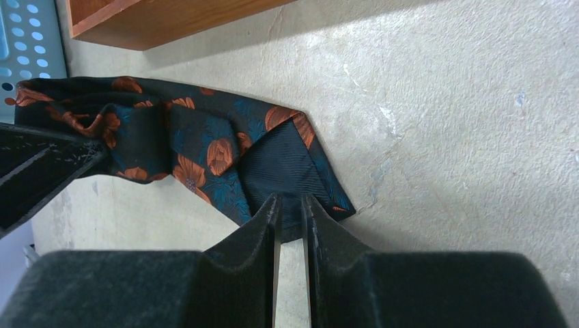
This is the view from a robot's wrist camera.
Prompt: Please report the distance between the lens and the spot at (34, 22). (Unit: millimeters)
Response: About 316 mm

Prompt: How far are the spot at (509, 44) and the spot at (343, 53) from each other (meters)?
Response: About 0.062 m

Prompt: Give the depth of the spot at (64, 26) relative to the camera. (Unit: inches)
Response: About 13.0 in

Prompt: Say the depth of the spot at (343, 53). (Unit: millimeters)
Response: About 132 mm

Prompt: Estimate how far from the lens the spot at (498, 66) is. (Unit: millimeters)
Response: About 99 mm

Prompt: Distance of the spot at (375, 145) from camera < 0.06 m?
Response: No

